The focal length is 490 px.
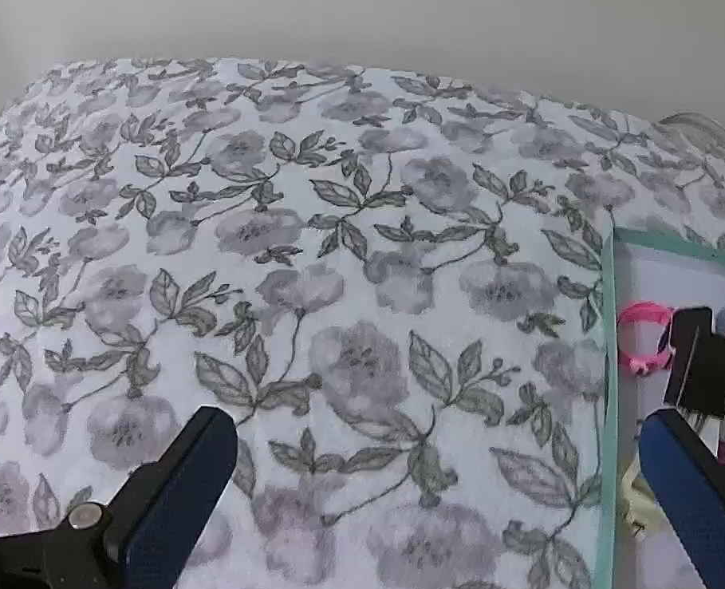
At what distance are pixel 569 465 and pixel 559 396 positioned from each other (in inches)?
1.97

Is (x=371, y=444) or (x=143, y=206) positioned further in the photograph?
(x=143, y=206)

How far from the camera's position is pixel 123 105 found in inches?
21.90

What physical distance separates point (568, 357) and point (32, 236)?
1.681 feet

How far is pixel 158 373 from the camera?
33.2cm

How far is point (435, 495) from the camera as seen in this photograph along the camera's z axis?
10.85 inches

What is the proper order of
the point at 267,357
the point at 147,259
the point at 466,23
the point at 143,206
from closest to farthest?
the point at 267,357
the point at 147,259
the point at 143,206
the point at 466,23

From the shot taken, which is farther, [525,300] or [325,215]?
[325,215]

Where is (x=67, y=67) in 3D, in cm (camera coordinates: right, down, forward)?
(-52.0, -37.0, 66.2)

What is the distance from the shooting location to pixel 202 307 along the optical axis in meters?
0.36

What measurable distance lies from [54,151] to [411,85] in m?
0.45

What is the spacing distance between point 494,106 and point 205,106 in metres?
0.34

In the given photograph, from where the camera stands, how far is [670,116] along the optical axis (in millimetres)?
508

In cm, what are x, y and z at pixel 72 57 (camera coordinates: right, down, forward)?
(-54.2, -41.0, 69.7)

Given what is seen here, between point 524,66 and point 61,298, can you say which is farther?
point 524,66

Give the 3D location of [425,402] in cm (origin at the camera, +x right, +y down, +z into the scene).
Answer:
(4.0, 7.0, 31.3)

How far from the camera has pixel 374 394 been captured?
1.044 ft

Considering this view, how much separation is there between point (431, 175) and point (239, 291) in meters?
0.20

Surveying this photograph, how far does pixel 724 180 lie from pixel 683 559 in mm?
419

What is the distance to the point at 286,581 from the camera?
24.8cm

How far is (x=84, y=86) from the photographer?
60.7 centimetres

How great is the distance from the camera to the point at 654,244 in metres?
0.35

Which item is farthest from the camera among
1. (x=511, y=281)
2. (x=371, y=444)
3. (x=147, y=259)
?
(x=147, y=259)
